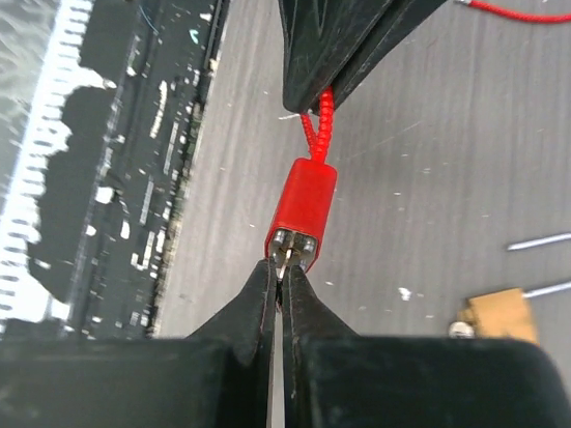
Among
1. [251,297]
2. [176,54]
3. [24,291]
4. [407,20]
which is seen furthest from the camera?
[176,54]

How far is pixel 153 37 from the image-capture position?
1.150 ft

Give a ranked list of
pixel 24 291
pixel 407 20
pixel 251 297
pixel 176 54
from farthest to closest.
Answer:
pixel 176 54
pixel 24 291
pixel 407 20
pixel 251 297

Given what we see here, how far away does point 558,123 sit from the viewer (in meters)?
0.364

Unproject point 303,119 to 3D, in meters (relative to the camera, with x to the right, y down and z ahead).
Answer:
(0.008, -0.044, 0.192)

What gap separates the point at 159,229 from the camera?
1.073 ft

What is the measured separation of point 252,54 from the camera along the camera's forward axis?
35.6cm

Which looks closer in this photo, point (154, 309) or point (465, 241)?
point (154, 309)

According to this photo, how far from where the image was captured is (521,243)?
0.342 meters

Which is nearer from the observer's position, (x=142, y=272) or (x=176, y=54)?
(x=142, y=272)

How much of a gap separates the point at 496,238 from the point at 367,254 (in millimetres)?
113

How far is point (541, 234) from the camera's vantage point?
34.6 cm

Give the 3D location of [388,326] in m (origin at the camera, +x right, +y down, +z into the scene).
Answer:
(0.083, 0.091, 0.326)

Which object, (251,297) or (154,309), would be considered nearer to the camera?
(251,297)

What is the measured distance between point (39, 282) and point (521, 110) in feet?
1.413

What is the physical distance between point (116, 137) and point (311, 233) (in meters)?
0.258

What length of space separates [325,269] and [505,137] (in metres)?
0.199

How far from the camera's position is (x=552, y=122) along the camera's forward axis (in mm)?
363

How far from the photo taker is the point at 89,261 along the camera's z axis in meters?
0.318

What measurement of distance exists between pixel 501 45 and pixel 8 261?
45.9cm

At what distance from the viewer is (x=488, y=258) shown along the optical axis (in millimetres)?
340

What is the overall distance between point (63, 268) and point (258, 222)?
6.15 inches

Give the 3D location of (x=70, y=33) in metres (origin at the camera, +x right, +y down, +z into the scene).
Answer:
(-0.182, -0.153, 0.345)
